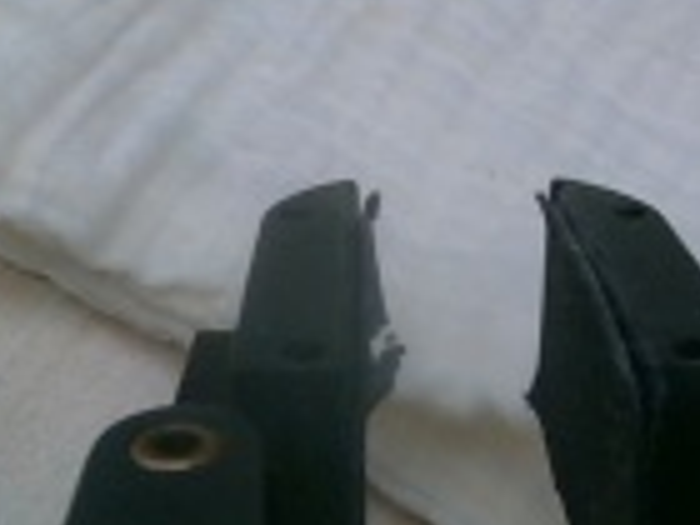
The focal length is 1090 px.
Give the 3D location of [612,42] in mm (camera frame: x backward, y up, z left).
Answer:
(-180, 37, -44)

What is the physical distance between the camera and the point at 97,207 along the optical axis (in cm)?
14.9

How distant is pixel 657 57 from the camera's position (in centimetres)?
18.0

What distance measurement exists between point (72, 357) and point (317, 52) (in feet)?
0.20

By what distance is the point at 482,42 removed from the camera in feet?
0.57

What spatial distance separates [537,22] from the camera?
17.9 centimetres

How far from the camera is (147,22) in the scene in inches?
6.38

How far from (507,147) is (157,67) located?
0.05m

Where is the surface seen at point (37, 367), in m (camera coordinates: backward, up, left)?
(-0.146, -0.014, 0.042)

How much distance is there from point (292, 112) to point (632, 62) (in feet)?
0.19

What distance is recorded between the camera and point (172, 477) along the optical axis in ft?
0.22

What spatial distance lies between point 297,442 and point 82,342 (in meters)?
0.08

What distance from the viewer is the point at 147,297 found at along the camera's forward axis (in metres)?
0.15

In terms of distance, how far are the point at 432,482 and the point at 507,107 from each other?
0.06 metres

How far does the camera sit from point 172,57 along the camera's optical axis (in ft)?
0.53

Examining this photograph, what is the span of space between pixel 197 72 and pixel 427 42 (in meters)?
0.04

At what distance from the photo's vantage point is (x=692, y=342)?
7.7 cm

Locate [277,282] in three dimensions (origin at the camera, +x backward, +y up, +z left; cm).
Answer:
(-9.0, -0.2, 0.6)
